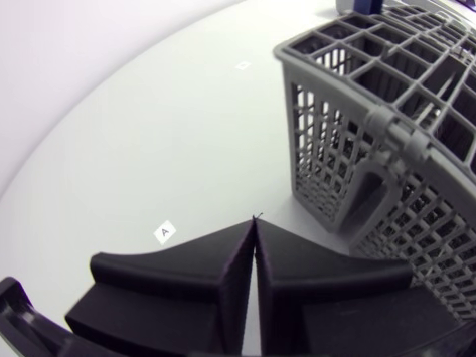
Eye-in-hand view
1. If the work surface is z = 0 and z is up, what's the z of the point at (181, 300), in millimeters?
approx. 120 mm
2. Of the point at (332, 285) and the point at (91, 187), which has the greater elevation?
the point at (332, 285)
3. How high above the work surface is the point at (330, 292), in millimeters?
approx. 118 mm
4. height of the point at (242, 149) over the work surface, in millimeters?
approx. 0 mm
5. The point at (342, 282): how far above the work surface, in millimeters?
approx. 120 mm
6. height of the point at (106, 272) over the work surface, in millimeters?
approx. 126 mm
